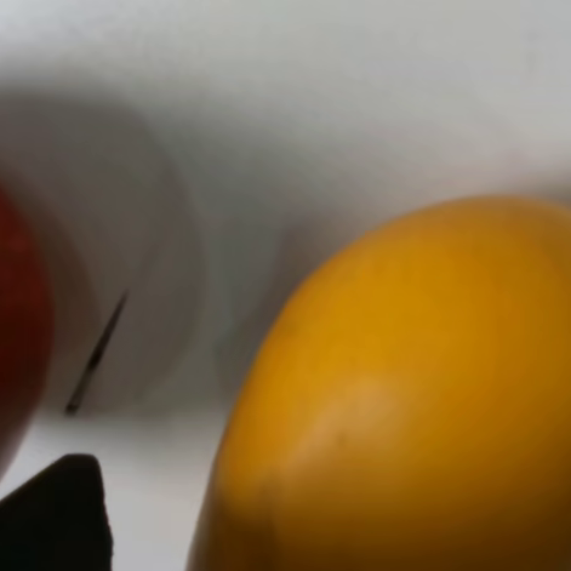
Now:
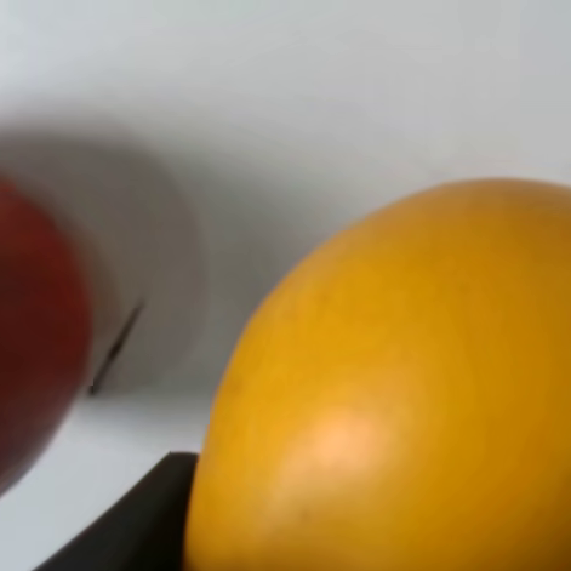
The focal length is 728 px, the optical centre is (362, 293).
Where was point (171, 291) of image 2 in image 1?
[157, 287]
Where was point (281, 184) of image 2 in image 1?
[290, 148]
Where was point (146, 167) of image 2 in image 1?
[118, 128]
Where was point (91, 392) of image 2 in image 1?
[68, 411]
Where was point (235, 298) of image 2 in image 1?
[236, 296]
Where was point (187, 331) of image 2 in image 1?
[178, 337]
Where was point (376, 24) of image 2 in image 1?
out of view
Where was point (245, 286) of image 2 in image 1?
[248, 281]
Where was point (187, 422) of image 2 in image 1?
[183, 449]
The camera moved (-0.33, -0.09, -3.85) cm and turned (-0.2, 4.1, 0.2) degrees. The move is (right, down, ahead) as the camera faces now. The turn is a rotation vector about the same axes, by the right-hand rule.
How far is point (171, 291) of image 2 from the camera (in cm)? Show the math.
In image 1: (157, 287)
Lens distortion: small
Corrected for the turn = (157, 287) rotated by (0.2, -4.1, -0.2) degrees = (99, 285)
Disparity in x = 99 - 171 = -72 px
Pixels from centre = 99 - 362 = -263 px
Depth = (focal length × move right - pixels from centre × move ahead) / disparity = (728 × (-0.33) - (-263) × (-3.85)) / (-72) = (-240.24 - 1012.55) / (-72) = -1252.79 / (-72) = 17.4 cm
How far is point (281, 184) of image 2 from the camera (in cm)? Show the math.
In image 1: (290, 148)
Lens distortion: small
Corrected for the turn = (290, 148) rotated by (0.2, -4.1, -0.2) degrees = (236, 144)
Disparity in x = 236 - 281 = -45 px
Pixels from centre = 236 - 362 = -126 px
Depth = (focal length × move right - pixels from centre × move ahead) / disparity = (728 × (-0.33) - (-126) × (-3.85)) / (-45) = (-240.24 - 485.1) / (-45) = -725.34 / (-45) = 16.1 cm
